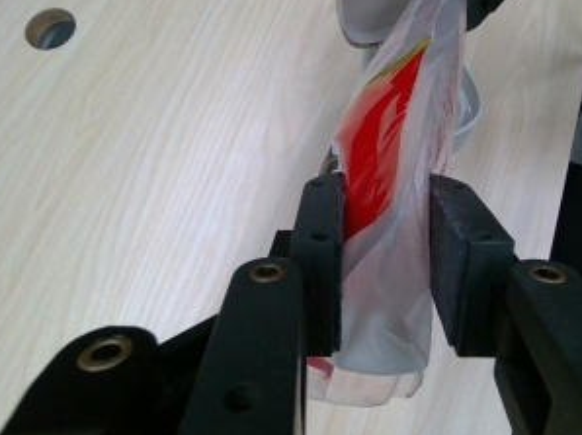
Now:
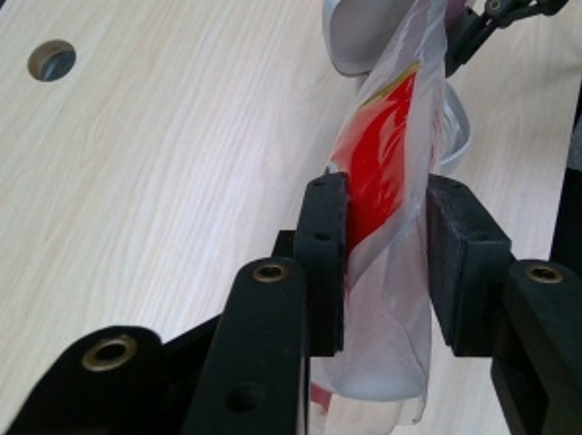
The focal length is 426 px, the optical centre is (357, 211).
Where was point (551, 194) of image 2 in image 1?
[556, 181]
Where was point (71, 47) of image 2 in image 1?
[71, 17]
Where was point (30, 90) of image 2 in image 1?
[26, 58]
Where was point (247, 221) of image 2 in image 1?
[246, 197]
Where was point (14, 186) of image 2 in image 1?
[6, 153]
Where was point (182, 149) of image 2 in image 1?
[182, 122]
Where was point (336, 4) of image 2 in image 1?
out of view
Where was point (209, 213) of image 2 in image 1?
[208, 188]
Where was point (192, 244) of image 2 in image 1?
[188, 219]
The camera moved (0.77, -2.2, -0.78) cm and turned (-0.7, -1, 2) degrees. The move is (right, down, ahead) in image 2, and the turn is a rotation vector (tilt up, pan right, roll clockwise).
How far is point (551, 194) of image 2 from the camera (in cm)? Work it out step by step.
Match in image 1: (556, 181)
Lens distortion: small
Without the rotation = (556, 181) rotated by (0.7, 1, -2) degrees = (564, 168)
Parallax in y = 168 - 194 = -26 px
Pixels from centre = 168 - 211 = -43 px
Depth = (focal length * move down - pixels from centre * move ahead) / parallax = (426 * (-2.2) - (-43) * (-0.78)) / (-26) = (-937.2 - 33.54) / (-26) = -970.74 / (-26) = 37.3 cm
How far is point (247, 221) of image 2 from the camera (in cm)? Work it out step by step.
Match in image 1: (246, 197)
Lens distortion: small
Without the rotation = (246, 197) rotated by (0.7, 1, -2) degrees = (253, 196)
Parallax in y = 196 - 221 = -25 px
Pixels from centre = 196 - 211 = -15 px
Depth = (focal length * move down - pixels from centre * move ahead) / parallax = (426 * (-2.2) - (-15) * (-0.78)) / (-25) = (-937.2 - 11.7) / (-25) = -948.9 / (-25) = 38.0 cm
